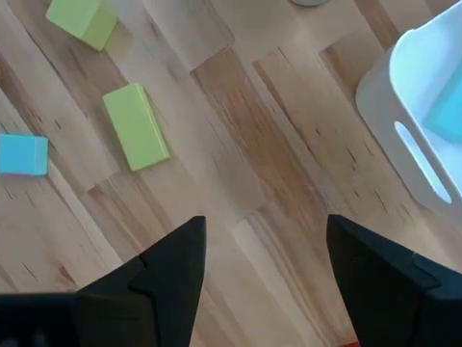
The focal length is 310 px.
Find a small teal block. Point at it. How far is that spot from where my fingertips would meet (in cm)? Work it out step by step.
Where the fingertips would meet: at (270, 227), depth ≈ 10.9 cm
Small teal block: at (21, 149), depth ≈ 23.7 cm
Forward = object depth - fingertip depth = 23.7 - 10.9 = 12.8 cm
Right of the fingertips ≈ -17.8 cm
Down from the fingertips ≈ -3.7 cm
Straight-line distance = √(forward² + right² + down²) = √(12.8² + (-17.8)² + (-3.7)²) = 22.2 cm
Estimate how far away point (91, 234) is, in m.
0.256
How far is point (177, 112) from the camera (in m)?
0.248
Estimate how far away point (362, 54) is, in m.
0.242
